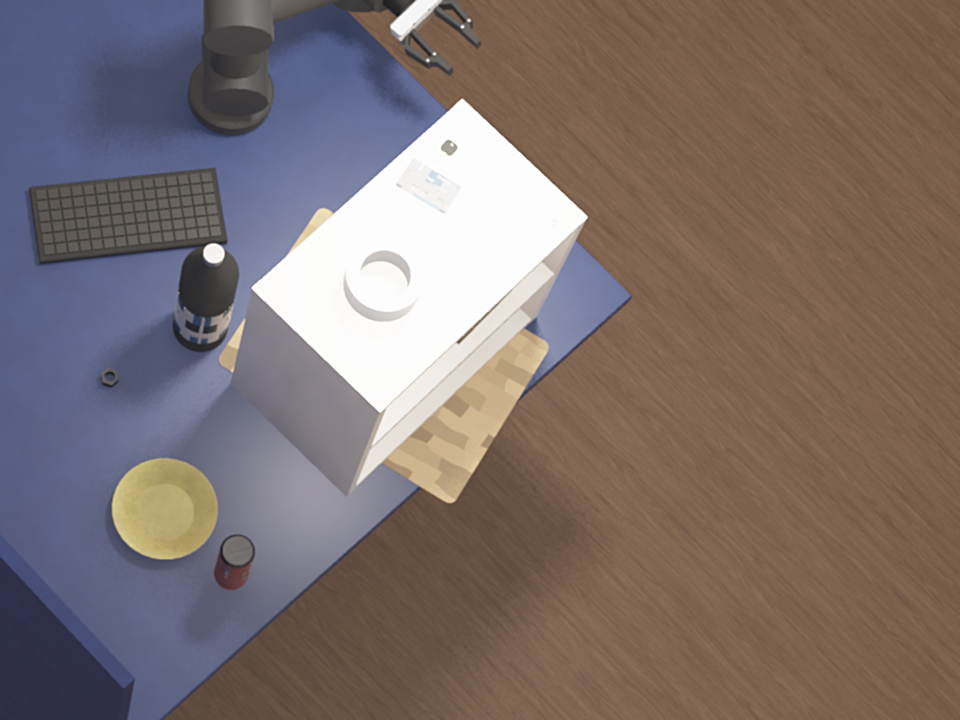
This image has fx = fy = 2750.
<question>what is distance of point [336, 479] to the camera
a) 1.9 metres b) 4.3 metres c) 9.4 metres d) 0.9 metres</question>
<answer>b)</answer>
<question>Depth of the bottle seen at [205, 298] from the viewer?
a) 4.1 metres b) 5.8 metres c) 8.1 metres</question>
<answer>a)</answer>
<question>I'm trying to figure out if point [926, 108] or the key seen at [447, 149] is closer to the camera. Which?
a) point [926, 108] b) the key seen at [447, 149]</question>
<answer>b)</answer>
<question>Would the card seen at [428, 186] be farther from the viewpoint than point [661, 331]?
a) Yes b) No</question>
<answer>b)</answer>
<question>If I'm looking through this camera, how far away is the can seen at [234, 562]?
a) 1.8 metres b) 1.2 metres c) 4.1 metres d) 2.7 metres</question>
<answer>c)</answer>
